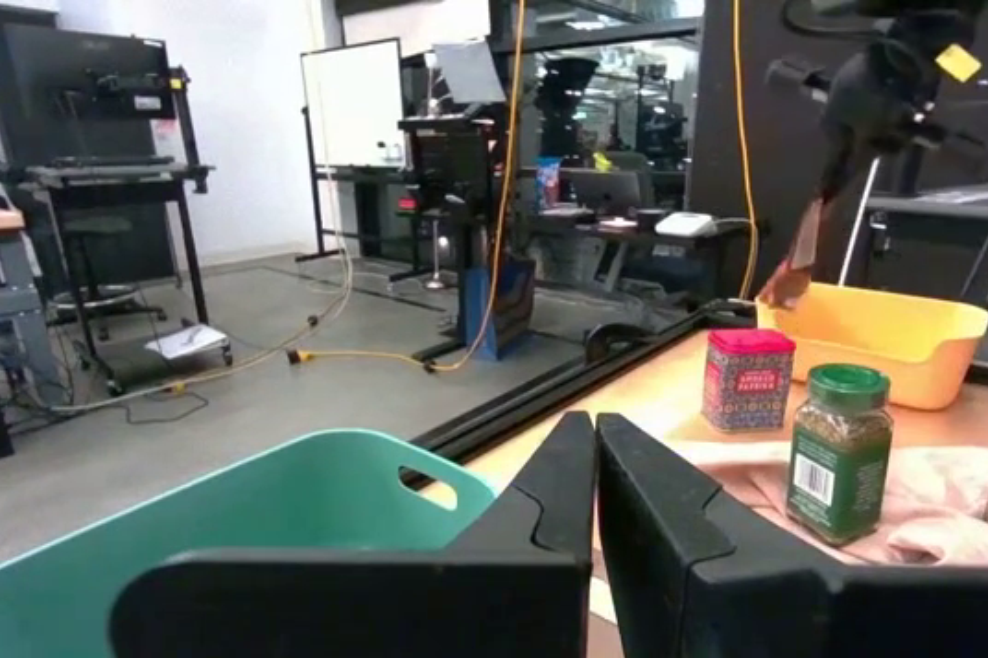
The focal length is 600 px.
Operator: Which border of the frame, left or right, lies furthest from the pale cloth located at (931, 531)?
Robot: left
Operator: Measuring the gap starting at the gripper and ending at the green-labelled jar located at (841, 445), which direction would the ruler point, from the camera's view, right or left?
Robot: right
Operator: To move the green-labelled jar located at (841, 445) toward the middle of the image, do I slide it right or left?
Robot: left
